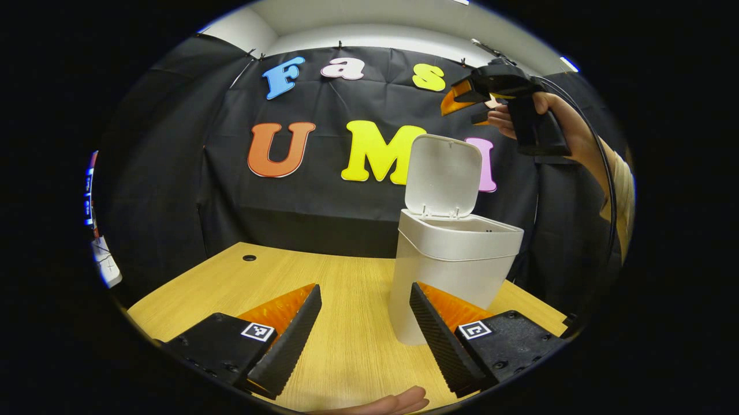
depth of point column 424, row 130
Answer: About 688 mm from the camera.
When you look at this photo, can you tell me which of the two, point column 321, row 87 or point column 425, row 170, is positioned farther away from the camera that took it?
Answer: That's point column 321, row 87.
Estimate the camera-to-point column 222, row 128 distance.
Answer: The depth is 549 mm.
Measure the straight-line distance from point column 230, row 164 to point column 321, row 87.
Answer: They're about 537 mm apart.
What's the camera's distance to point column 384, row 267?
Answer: Maybe 597 mm.
